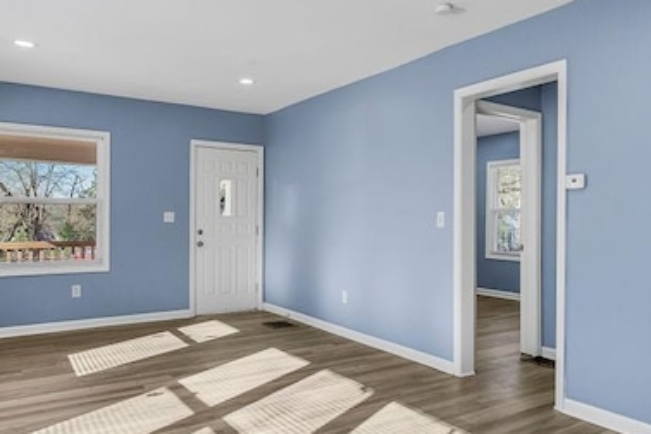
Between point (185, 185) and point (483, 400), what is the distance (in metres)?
4.29

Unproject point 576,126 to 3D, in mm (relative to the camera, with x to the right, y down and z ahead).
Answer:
(1560, -563, 3304)

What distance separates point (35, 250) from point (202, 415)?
3.41 m

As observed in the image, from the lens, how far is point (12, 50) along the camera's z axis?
450 cm

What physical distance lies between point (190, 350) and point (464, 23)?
3.62 meters

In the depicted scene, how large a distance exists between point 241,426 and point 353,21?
2.73 m

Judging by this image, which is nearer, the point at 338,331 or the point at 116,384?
the point at 116,384

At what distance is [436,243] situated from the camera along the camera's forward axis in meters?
4.43

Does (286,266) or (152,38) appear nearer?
(152,38)

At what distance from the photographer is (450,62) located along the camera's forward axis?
13.9 ft

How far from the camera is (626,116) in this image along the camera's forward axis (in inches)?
120

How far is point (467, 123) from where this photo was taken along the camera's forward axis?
418 centimetres

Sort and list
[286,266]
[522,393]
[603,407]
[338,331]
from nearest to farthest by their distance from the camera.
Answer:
[603,407] → [522,393] → [338,331] → [286,266]

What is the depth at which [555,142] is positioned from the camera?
4783 millimetres

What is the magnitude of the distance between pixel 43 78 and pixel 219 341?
10.2 feet

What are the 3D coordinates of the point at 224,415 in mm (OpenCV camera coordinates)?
(-619, 1230, 3421)

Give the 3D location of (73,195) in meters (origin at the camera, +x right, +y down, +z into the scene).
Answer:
(-2.71, -0.24, 5.93)

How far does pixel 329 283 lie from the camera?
5.86 meters

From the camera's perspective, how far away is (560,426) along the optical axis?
10.5 ft

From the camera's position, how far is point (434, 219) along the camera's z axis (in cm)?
444

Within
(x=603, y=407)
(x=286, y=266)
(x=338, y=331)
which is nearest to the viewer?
(x=603, y=407)

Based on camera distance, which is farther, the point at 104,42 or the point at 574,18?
the point at 104,42

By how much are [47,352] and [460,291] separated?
3.69m
